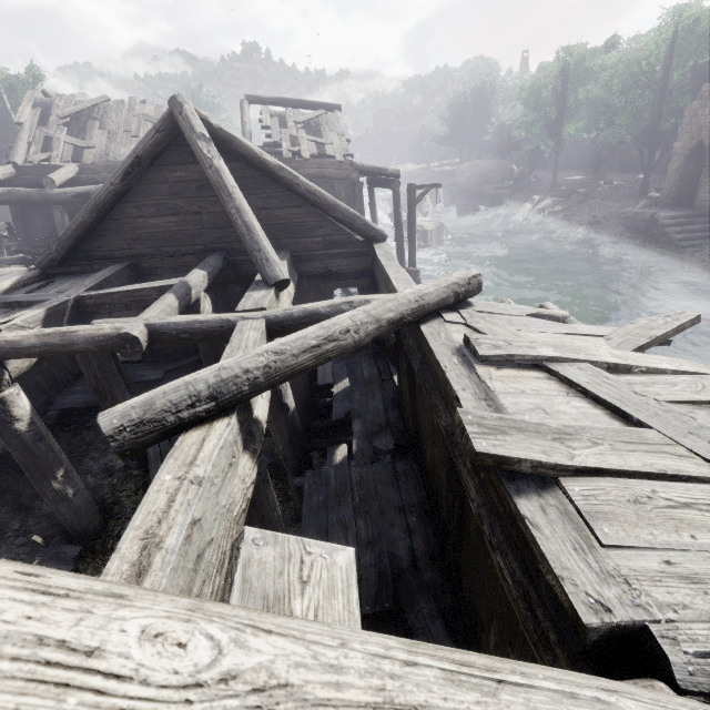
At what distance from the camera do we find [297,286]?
32.1 ft

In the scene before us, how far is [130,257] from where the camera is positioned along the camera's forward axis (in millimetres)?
9016

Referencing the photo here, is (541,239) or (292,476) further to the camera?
(541,239)

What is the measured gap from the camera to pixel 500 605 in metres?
3.06

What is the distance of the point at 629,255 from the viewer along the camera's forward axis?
22062mm

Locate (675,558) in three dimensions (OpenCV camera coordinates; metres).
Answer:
(1.75, 1.11, 1.94)

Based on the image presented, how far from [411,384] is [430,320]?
168cm

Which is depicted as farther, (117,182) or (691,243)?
(691,243)

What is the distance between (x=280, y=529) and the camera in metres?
4.26

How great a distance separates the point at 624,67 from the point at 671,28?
114 inches

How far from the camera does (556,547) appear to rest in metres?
1.97

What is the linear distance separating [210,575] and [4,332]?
519 cm

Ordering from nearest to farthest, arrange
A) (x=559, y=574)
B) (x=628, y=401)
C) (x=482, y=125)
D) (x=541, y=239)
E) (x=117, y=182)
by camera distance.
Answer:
(x=559, y=574) < (x=628, y=401) < (x=117, y=182) < (x=541, y=239) < (x=482, y=125)

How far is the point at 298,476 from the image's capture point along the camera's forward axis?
256 inches

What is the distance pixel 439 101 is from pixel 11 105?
157 ft

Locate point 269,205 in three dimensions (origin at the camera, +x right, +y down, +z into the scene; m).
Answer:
(-2.08, -3.62, 8.60)

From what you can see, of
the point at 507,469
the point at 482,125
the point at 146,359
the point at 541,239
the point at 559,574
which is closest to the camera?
the point at 559,574

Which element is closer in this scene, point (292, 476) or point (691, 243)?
point (292, 476)

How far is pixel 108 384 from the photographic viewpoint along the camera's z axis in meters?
7.60

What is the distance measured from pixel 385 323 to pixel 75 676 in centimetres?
385

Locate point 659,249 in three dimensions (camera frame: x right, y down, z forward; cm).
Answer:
(1864, -649, 2173)

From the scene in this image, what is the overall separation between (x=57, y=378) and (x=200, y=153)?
23.8 ft

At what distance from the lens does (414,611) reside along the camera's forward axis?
4352mm
